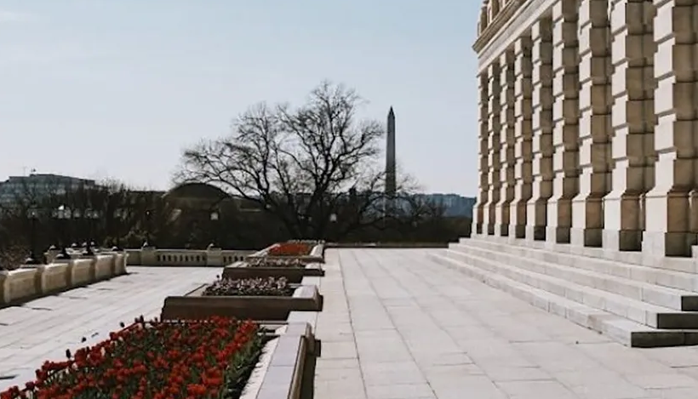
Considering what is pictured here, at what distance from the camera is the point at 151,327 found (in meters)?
10.9

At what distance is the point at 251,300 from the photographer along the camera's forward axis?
15208mm

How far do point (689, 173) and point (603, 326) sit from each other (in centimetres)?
374

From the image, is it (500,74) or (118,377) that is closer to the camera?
(118,377)

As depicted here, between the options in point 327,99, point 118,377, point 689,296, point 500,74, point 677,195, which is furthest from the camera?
point 327,99

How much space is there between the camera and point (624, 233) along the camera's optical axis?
51.7 feet

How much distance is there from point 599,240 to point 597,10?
15.5ft

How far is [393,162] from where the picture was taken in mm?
65052

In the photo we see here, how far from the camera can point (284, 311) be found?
15.0m

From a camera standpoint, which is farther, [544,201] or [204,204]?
[204,204]

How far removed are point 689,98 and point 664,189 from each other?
1488 mm

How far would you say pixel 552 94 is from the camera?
22.1 m

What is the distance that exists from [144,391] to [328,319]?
756 centimetres

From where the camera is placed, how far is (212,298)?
605 inches

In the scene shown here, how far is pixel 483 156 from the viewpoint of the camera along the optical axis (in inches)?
1276

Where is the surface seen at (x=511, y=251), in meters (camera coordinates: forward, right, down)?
(22.68, 4.25, 1.36)

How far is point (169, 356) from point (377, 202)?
175ft

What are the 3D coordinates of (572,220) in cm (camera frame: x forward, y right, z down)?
(1955, 505, 48)

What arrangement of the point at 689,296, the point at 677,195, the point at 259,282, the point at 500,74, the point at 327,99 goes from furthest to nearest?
the point at 327,99
the point at 500,74
the point at 259,282
the point at 677,195
the point at 689,296

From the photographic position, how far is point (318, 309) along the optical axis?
50.1 ft

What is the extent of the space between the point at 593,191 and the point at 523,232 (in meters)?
6.99

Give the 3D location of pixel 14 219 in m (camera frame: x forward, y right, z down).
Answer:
(70.07, -26.97, 1.58)
